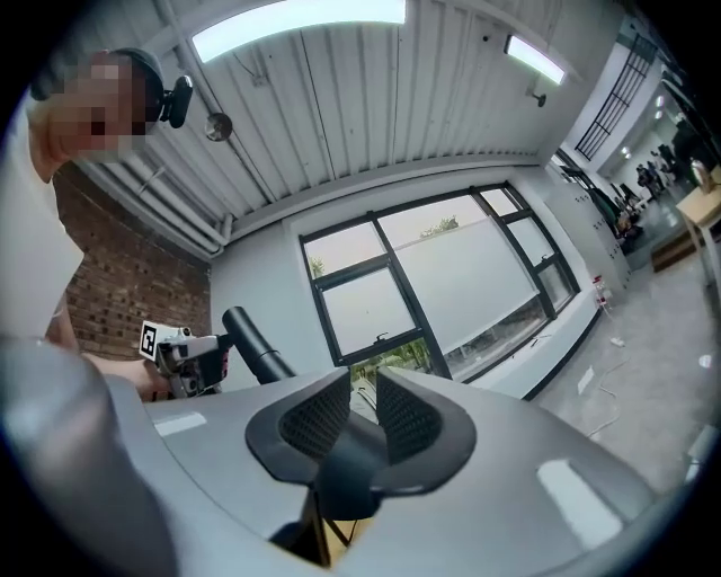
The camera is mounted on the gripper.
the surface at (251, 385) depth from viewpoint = 1.26 m
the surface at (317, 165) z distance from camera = 1.55 m
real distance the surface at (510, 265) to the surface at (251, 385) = 3.18 m
